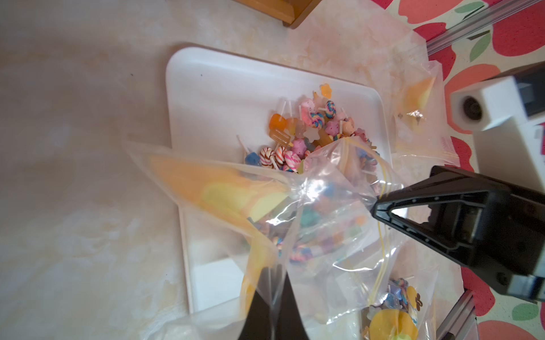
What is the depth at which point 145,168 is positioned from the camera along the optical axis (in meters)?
0.16

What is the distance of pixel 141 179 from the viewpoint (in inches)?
6.39

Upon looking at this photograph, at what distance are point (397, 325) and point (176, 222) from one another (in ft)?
1.11

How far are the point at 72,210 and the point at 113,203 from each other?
0.02 m

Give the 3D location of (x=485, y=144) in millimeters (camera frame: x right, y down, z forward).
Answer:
(177, -20, 161)

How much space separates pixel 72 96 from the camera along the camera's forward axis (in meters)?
0.14

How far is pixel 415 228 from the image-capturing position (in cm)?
16.6

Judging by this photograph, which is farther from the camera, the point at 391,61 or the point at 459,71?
the point at 459,71

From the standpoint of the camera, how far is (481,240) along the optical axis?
0.15 metres

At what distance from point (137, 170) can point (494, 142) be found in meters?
0.29

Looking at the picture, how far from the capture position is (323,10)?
32.6 cm

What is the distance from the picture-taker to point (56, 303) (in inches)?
5.14

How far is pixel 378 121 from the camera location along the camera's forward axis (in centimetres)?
38.0

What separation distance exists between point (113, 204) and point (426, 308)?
449 millimetres

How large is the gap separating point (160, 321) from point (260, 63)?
0.865ft

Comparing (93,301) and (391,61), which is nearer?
(93,301)

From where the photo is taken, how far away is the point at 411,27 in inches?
21.88

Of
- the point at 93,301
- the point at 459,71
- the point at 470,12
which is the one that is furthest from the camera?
the point at 459,71

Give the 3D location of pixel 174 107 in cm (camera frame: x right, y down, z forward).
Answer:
(-9.4, -5.6, 18.0)

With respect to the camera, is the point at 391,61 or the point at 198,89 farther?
the point at 391,61

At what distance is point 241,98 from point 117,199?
150mm

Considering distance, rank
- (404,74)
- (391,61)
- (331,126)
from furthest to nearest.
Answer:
(404,74), (391,61), (331,126)

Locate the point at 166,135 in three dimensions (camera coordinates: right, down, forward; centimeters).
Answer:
(-9.9, -3.0, 17.6)
